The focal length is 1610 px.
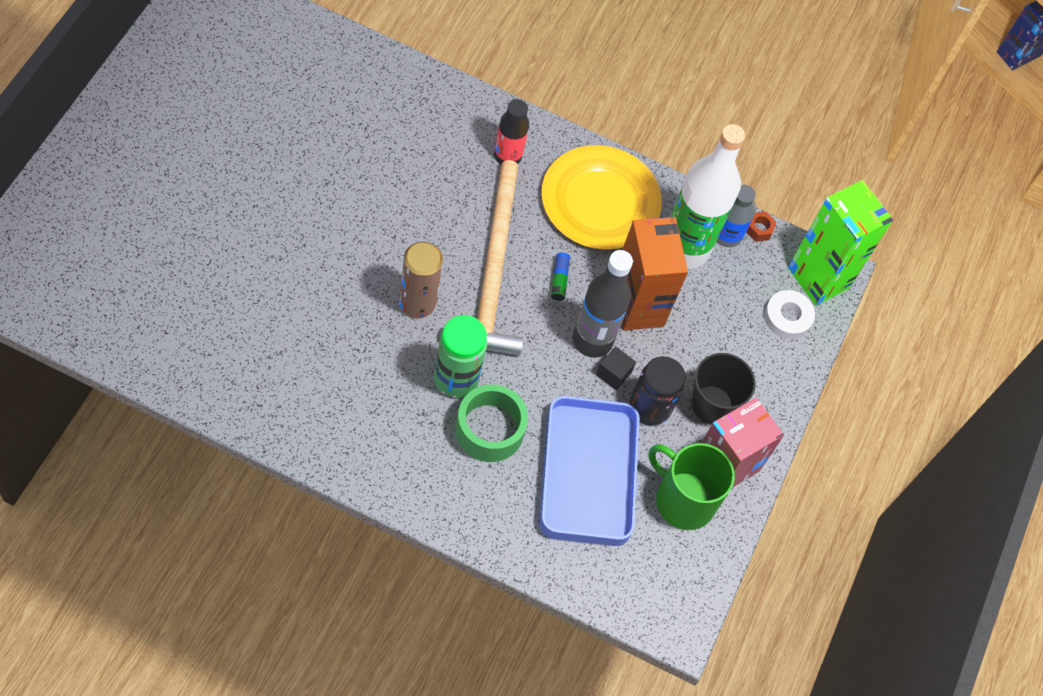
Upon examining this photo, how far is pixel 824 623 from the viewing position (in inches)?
118.18

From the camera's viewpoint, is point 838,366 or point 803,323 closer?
point 803,323

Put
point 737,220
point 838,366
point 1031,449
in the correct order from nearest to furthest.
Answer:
point 1031,449
point 737,220
point 838,366

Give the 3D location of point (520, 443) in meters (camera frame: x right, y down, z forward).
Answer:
(-0.002, 0.132, 2.208)

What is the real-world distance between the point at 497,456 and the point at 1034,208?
5.843 ft

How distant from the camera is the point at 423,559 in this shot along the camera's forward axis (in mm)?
2962

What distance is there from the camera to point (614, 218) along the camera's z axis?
7.877 ft

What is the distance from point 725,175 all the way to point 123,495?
1359 mm

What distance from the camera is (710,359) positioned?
2.235 m

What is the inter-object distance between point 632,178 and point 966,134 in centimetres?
139.8

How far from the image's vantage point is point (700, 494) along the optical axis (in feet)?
7.281

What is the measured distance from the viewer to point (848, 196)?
2230 mm

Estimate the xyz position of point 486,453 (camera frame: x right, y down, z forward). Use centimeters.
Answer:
(-4.7, 14.3, 218.0)

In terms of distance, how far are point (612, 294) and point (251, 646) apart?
1.102 m

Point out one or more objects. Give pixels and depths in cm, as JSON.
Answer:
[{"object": "nut", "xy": [763, 221], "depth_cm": 242.5}]

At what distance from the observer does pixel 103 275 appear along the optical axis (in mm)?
2261

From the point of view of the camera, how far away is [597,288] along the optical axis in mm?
2161

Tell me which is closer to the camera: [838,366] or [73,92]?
[73,92]
